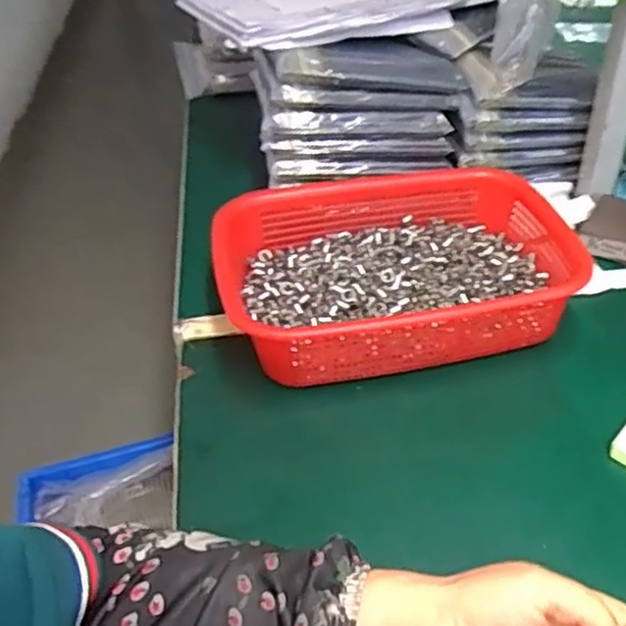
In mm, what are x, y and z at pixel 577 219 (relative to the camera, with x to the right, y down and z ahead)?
(281, -100, 688)

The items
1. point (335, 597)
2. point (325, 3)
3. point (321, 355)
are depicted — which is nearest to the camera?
point (335, 597)

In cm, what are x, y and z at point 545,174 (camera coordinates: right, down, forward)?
(26.3, -15.7, 73.9)

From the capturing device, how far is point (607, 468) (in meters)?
0.452

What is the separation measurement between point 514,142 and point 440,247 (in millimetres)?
182

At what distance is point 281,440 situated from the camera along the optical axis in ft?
1.715

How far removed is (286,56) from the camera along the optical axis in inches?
26.13

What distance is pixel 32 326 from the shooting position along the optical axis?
7.433 feet

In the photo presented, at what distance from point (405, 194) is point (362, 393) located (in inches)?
8.53

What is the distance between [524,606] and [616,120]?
1.811ft

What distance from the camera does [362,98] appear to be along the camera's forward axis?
690 millimetres

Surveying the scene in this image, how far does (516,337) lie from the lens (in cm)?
53.0

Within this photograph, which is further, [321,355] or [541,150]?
[541,150]

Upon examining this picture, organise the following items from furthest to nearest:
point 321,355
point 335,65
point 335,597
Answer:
point 335,65
point 321,355
point 335,597

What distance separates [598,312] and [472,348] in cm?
14.7

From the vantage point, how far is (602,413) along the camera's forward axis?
1.600 ft

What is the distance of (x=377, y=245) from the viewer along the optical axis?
618 mm

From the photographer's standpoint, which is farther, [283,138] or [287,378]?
[283,138]

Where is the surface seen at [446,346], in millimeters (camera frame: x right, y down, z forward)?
(105, 26, 517)

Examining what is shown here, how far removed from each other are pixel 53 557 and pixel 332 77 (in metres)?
0.502

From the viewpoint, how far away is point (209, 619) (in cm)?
32.7

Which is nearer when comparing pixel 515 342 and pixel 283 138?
pixel 515 342

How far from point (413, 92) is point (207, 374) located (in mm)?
360
